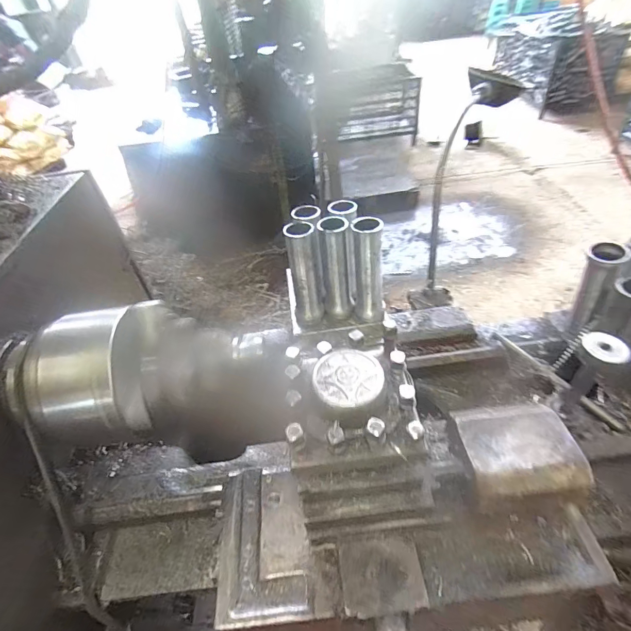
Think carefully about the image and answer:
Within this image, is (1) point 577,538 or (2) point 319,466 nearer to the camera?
(2) point 319,466

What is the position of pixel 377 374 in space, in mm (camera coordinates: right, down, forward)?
(70, 67, 441)

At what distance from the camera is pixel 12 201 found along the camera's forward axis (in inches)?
26.75

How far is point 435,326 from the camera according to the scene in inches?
30.67

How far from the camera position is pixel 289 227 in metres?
0.652

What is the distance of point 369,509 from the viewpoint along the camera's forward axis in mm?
478

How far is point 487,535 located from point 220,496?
38.0cm

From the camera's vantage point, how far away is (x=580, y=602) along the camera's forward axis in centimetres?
104.8

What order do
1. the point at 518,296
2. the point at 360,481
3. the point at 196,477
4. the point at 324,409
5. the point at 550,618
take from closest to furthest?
the point at 324,409 < the point at 360,481 < the point at 196,477 < the point at 550,618 < the point at 518,296

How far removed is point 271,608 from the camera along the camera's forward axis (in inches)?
18.49

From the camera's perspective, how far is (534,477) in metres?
0.458

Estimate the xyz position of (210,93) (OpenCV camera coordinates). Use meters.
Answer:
(-0.597, -1.266, 2.208)

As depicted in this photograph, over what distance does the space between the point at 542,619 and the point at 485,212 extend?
222.4 cm

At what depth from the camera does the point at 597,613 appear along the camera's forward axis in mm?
1035

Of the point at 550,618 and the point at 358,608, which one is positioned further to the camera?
the point at 550,618

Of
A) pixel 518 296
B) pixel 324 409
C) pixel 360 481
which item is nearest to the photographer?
pixel 324 409

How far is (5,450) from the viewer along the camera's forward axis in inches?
20.72

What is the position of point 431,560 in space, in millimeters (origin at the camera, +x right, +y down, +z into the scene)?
(145, 307, 485)

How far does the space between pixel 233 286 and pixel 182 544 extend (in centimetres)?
167.2

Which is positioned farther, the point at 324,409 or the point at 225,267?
the point at 225,267

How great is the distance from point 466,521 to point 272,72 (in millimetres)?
2249

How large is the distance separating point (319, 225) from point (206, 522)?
1.707ft

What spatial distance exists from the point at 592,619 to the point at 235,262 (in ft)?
6.741
